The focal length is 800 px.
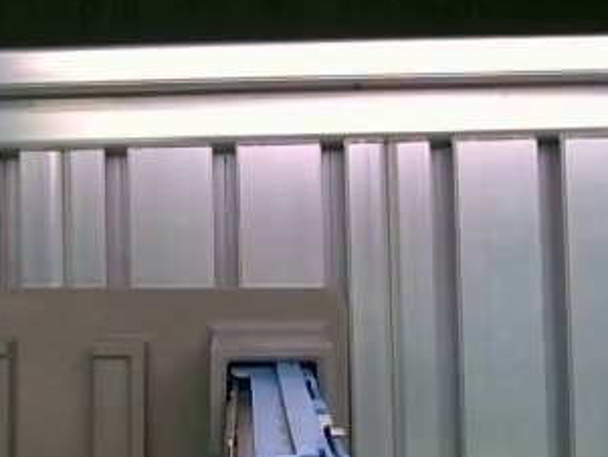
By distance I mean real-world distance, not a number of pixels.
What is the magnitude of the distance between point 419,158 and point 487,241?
0.129 ft

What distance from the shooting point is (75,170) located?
0.935 feet

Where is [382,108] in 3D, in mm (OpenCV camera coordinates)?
(28, -44, 295)

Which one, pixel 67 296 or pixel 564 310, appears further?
pixel 564 310

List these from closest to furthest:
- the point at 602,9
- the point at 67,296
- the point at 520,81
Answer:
the point at 67,296, the point at 520,81, the point at 602,9

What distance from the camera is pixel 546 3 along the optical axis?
1.134 meters

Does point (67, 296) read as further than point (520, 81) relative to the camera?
No

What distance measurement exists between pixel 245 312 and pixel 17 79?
11.8cm

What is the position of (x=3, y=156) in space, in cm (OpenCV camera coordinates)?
(-11.0, -2.6, 28.4)

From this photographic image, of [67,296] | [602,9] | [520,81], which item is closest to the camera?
[67,296]

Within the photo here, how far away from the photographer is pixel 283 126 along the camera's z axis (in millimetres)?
291

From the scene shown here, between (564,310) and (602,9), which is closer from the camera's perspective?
(564,310)

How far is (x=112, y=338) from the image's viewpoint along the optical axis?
0.910 ft

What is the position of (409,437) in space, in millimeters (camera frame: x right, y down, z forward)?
(37, 75, 297)

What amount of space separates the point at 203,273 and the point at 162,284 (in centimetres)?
1.5

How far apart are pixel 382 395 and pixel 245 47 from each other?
0.446 feet

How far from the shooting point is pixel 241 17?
1095 millimetres

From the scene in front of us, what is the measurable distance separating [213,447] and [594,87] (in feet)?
0.623

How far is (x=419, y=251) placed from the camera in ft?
0.974

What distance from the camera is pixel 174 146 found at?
0.945 ft

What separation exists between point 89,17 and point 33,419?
0.901 meters

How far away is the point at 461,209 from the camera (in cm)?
29.7

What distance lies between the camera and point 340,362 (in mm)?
291
